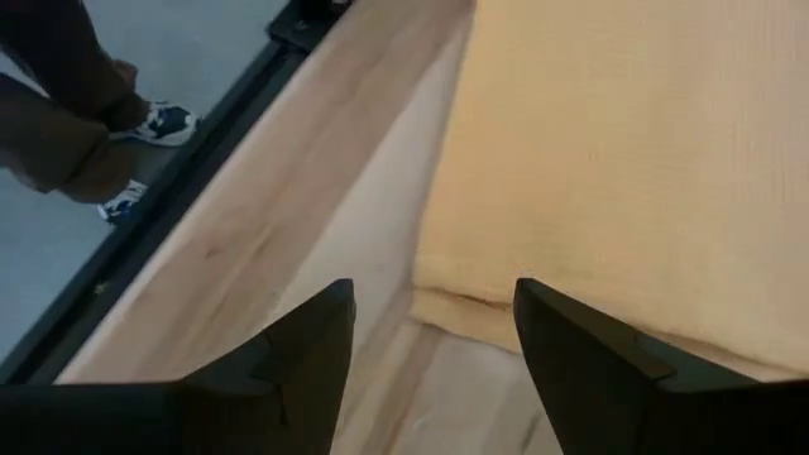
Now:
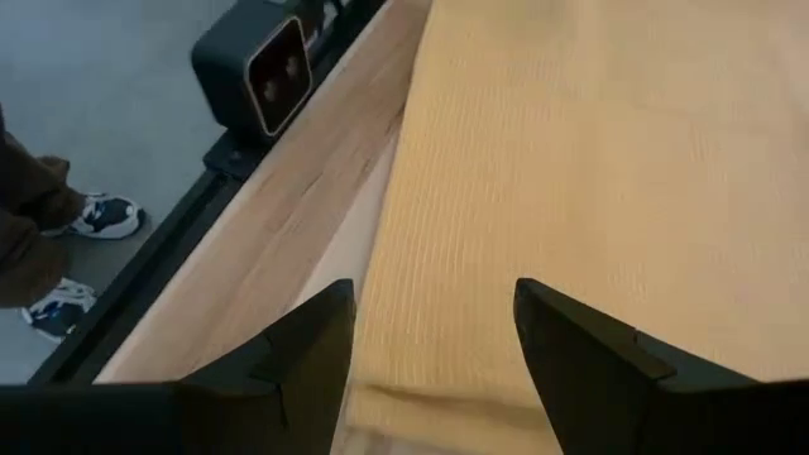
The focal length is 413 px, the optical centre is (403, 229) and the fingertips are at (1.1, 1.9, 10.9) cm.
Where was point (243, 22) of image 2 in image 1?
out of view
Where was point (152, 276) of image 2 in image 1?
[204, 162]
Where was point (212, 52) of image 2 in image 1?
out of view
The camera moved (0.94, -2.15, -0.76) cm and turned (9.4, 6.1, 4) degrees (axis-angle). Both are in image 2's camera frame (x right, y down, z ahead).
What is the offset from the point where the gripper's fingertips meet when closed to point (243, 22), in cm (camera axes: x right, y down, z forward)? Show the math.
Same point in image 1: out of view, so can't triangulate
Depth by eye ≈ 18.0 cm
Right of the camera = (x − centre x) × depth ÷ focal length = (243 − 403) × 18.0 ÷ 413 = -7.0 cm
Down from the camera = (y − centre y) × depth ÷ focal length = (22 − 229) × 18.0 ÷ 413 = -9.0 cm
Offset = (right, down, depth) − fingertips = (-7.0, -9.0, 18.0) − (1.1, 1.9, 10.9) = (-8.1, -10.9, 7.1) cm
Between the fingers? no
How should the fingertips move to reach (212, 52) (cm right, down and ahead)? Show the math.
Same point in image 1: out of view, so can't triangulate
Depth by eye ≈ 17.1 cm
Right of the camera = (x − centre x) × depth ÷ focal length = (212 − 403) × 17.1 ÷ 413 = -7.9 cm
Down from the camera = (y − centre y) × depth ÷ focal length = (52 − 229) × 17.1 ÷ 413 = -7.3 cm
Offset = (right, down, depth) − fingertips = (-7.9, -7.3, 17.1) − (1.1, 1.9, 10.9) = (-9.0, -9.2, 6.2) cm
Between the fingers? no
